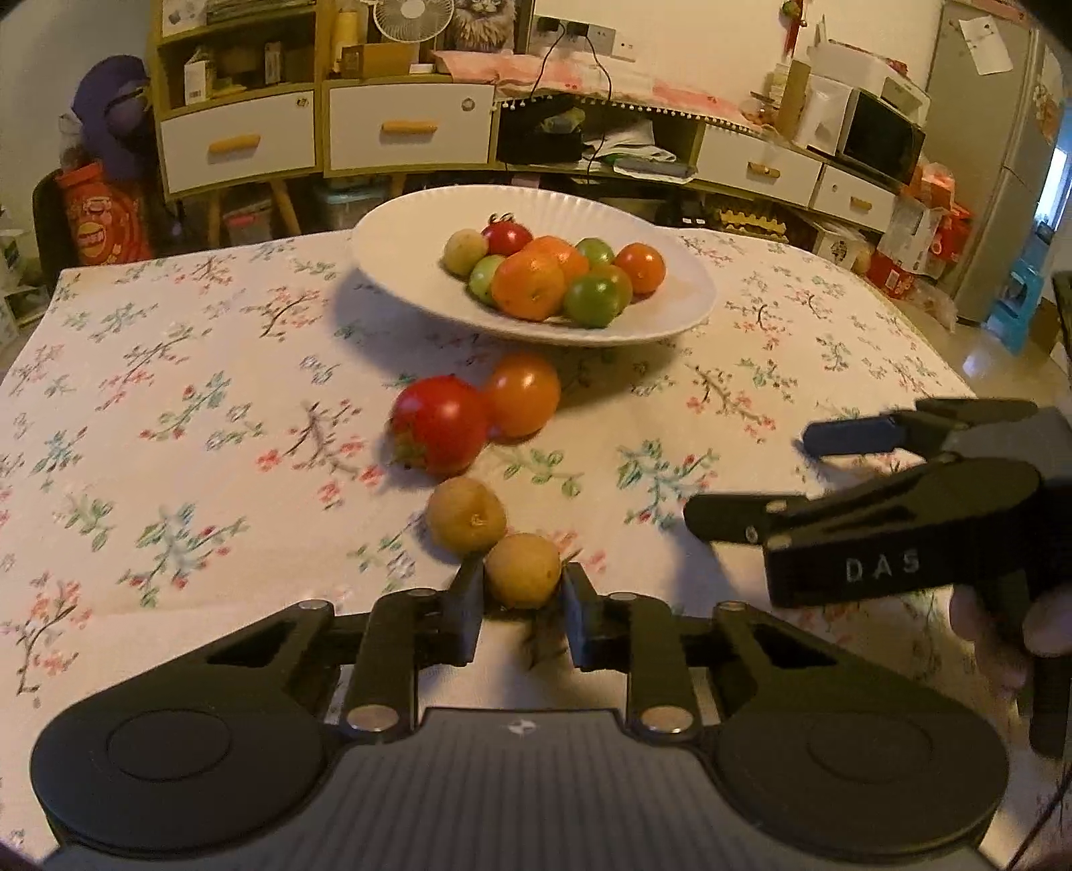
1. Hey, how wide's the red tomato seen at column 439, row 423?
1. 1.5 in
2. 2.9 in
1. 1.5 in
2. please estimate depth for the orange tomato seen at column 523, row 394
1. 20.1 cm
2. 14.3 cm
1. 20.1 cm
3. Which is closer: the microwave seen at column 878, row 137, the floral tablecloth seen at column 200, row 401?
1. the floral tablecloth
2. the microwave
1. the floral tablecloth
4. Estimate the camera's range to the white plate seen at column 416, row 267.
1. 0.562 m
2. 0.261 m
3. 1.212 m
2. 0.261 m
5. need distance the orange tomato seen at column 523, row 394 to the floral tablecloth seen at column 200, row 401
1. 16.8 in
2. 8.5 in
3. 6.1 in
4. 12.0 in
3. 6.1 in
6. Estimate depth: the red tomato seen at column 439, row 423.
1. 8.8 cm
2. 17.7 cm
2. 17.7 cm
